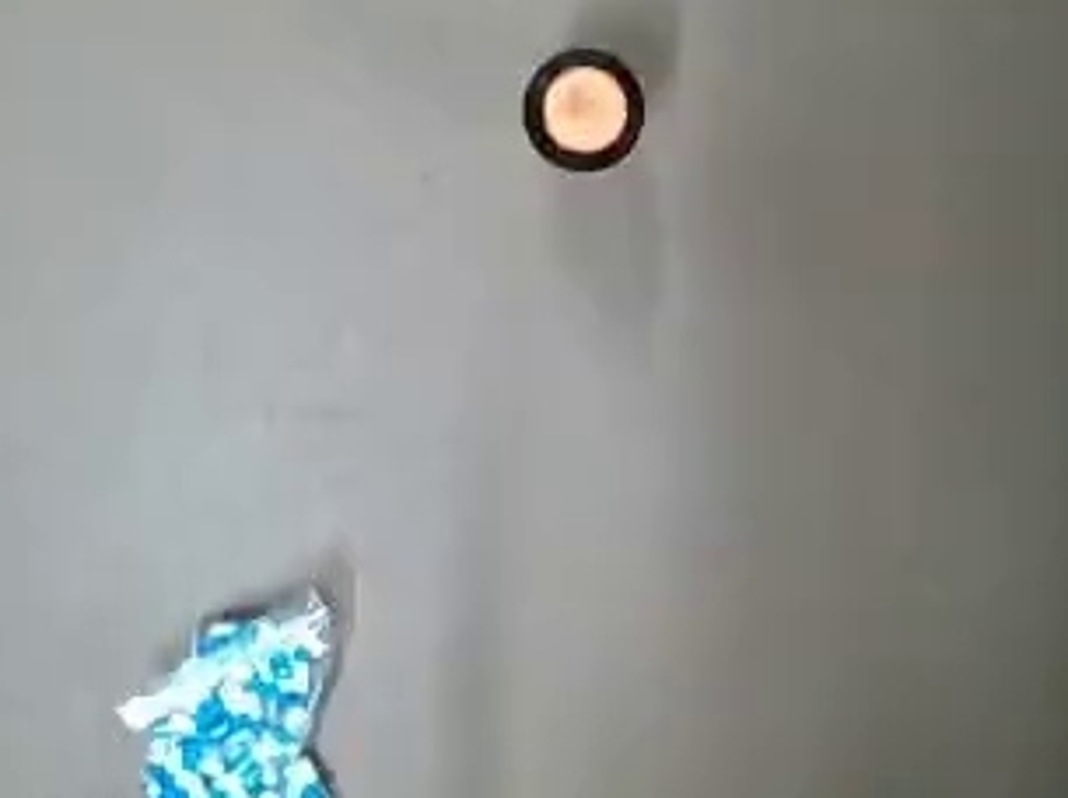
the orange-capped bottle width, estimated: 1.7 in
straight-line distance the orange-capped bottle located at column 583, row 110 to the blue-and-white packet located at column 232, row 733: 12.5 in
